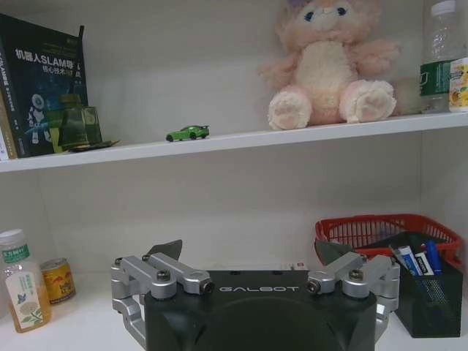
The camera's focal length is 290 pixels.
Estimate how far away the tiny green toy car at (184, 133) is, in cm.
54.5
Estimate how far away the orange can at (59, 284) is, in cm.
68.4
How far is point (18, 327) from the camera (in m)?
0.57
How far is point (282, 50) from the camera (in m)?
0.64
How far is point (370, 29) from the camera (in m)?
0.53
